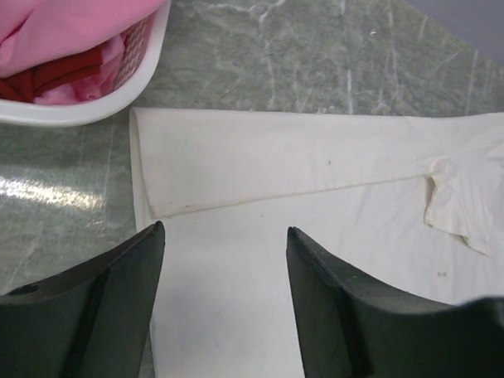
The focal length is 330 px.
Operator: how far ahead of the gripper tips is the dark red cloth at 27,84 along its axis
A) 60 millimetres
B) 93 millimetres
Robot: B
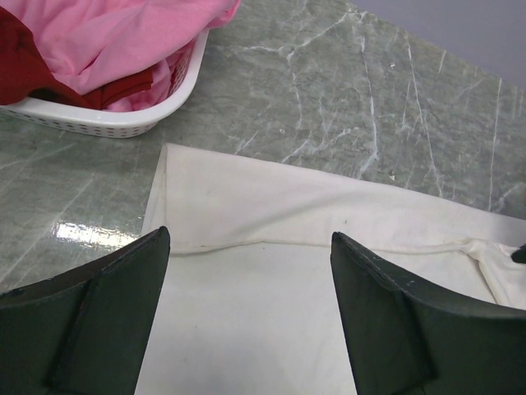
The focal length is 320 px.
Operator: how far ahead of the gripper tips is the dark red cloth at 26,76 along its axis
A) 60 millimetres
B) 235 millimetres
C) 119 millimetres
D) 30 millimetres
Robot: C
